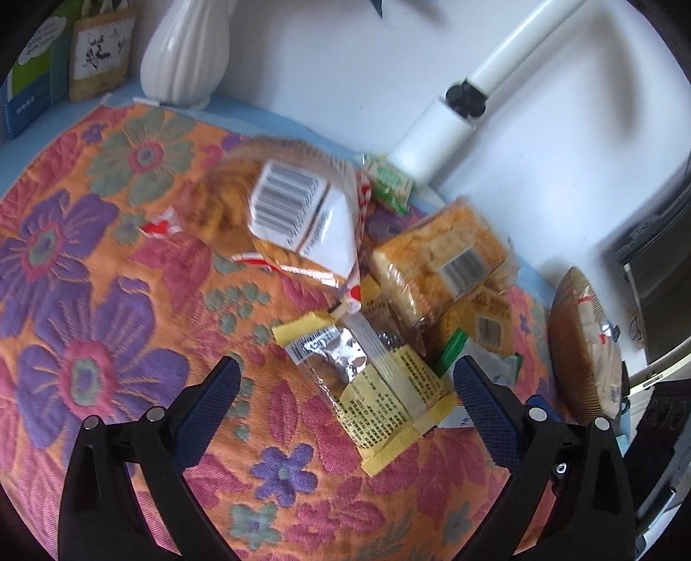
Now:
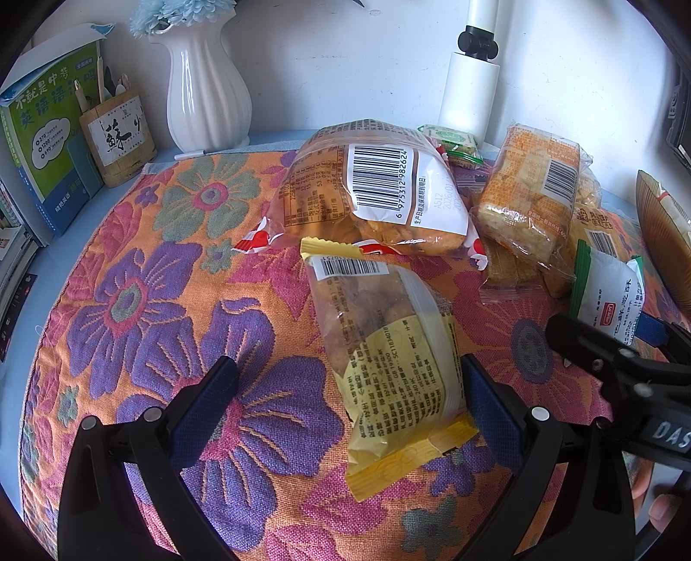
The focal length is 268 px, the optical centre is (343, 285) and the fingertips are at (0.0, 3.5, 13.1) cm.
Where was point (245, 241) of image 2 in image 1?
[150, 224]
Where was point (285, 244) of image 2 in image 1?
[185, 237]
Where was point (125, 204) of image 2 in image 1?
[71, 134]
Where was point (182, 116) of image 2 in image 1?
[157, 58]
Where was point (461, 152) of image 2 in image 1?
[391, 196]
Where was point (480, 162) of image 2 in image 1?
[403, 212]
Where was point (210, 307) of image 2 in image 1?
[110, 279]
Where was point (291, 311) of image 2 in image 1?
[173, 306]
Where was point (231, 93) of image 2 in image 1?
[210, 52]
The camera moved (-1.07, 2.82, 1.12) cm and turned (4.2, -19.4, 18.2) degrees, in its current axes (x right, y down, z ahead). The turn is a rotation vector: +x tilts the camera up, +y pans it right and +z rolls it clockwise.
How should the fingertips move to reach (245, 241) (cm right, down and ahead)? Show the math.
Same point in image 1: (150, 224)
Lens distortion: large, but it has little effect on this depth
With the camera's turn undone = (150, 224) rotated by (-4.2, 19.4, -18.2) degrees = (259, 292)
Disparity in y = 292 - 241 = 51 px
Pixels from centre = 292 - 285 = 7 px
Depth = (focal length * move down - pixels from centre * move ahead) / disparity = (268 * 2.82 - 7 * 1.12) / 51 = (755.76 - 7.84) / 51 = 747.92 / 51 = 14.7 cm
Right of the camera: about -5.7 cm
Down from the camera: about -2.6 cm
From the fingertips = (right, down, depth) - fingertips = (-5.7, -2.6, 14.7) - (0.0, 3.5, 13.1) = (-5.7, -6.1, 1.6) cm
Is that point where the fingertips would close? no
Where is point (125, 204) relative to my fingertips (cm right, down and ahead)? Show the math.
Same point in image 1: (71, 134)
Lens distortion: too large to triangulate
Depth: about 18.4 cm
Right of the camera: about -20.9 cm
Down from the camera: about -7.8 cm
From the fingertips = (right, down, depth) - fingertips = (-20.9, -7.8, 18.4) - (0.0, 3.5, 13.1) = (-20.9, -11.3, 5.3) cm
Is that point where the fingertips would close? no
